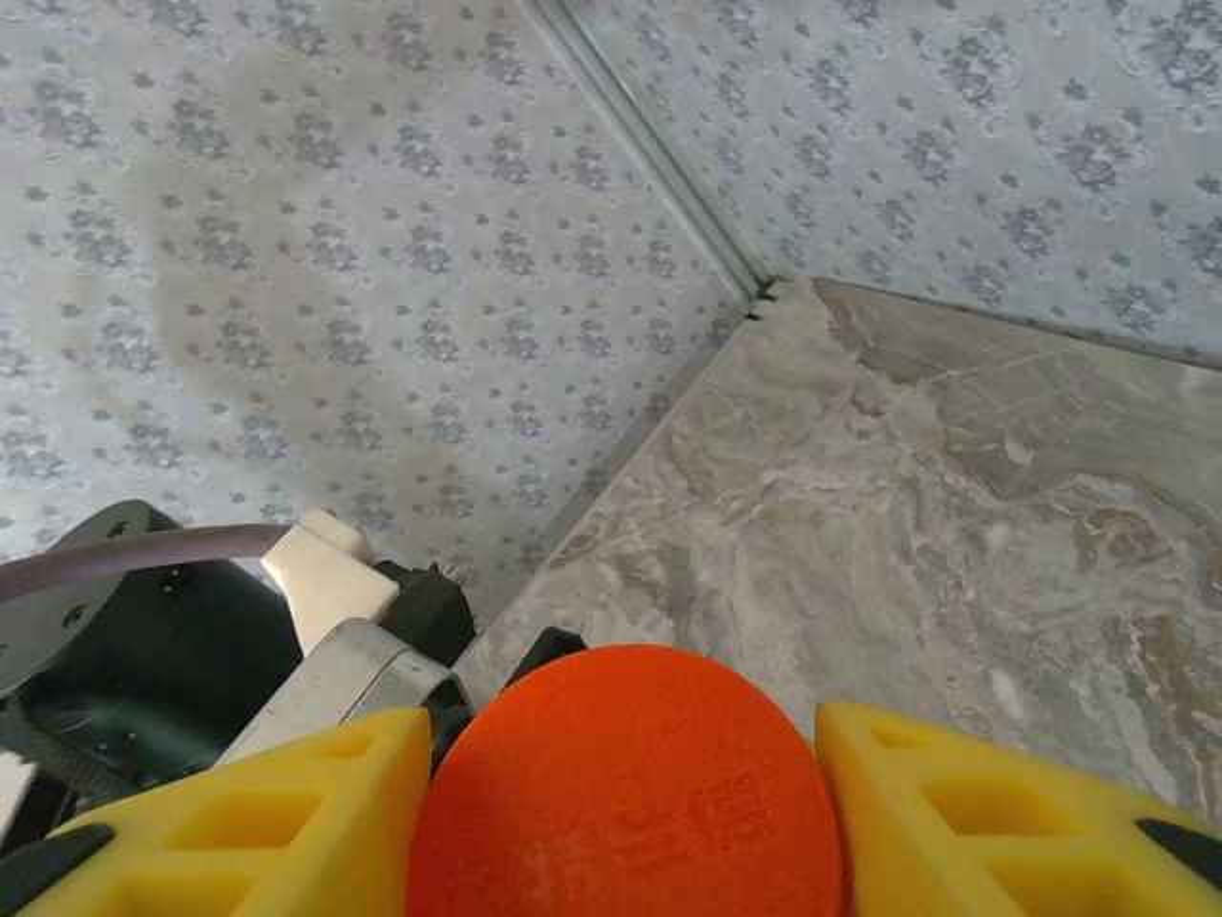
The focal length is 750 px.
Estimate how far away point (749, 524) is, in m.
0.655
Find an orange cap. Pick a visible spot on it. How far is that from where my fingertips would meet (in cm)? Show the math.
Where the fingertips would meet: at (621, 741), depth ≈ 9.3 cm
Orange cap: at (631, 784), depth ≈ 8.2 cm
Ahead = object depth - fingertip depth = 8.2 - 9.3 = -1.1 cm
Right of the fingertips ≈ 0.1 cm
Down from the fingertips ≈ 0.0 cm
Straight-line distance = √(ahead² + right² + down²) = √((-1.1)² + 0.1² + 0.0²) = 1.1 cm
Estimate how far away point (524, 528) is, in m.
0.858
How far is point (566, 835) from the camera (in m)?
0.080
